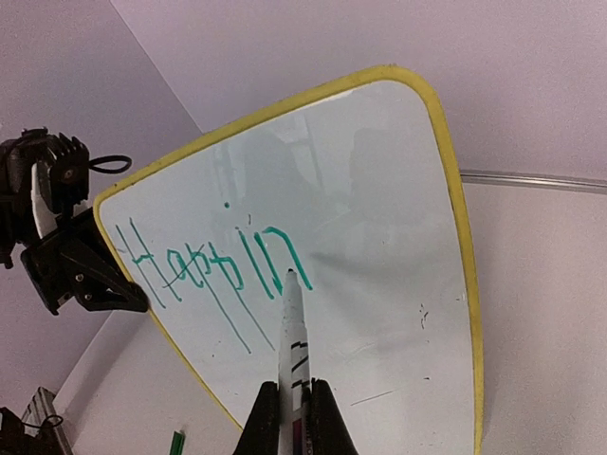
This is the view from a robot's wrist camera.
- measured depth of the white marker at pixel (290, 332): 109 mm.
- pixel (369, 373) distance from lens: 176 mm.
- pixel (167, 142) depth value: 754 mm.
- pixel (477, 93) distance to camera: 379 mm.
- closer to viewer pixel (532, 22) vs pixel (304, 336): Pixel (304, 336).
